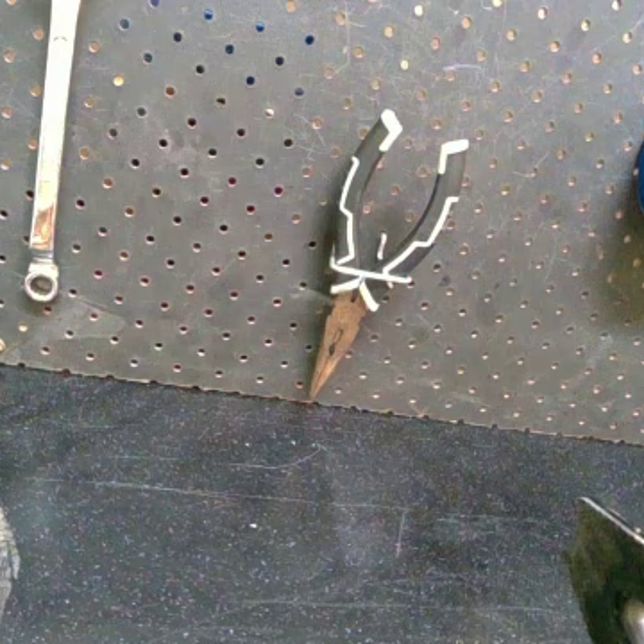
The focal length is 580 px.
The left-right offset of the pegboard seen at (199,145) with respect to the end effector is 2.2 in left.
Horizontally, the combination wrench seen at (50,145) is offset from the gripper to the left.
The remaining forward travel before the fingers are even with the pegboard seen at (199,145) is 9.7 in.
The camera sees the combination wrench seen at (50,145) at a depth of 11.8 in.
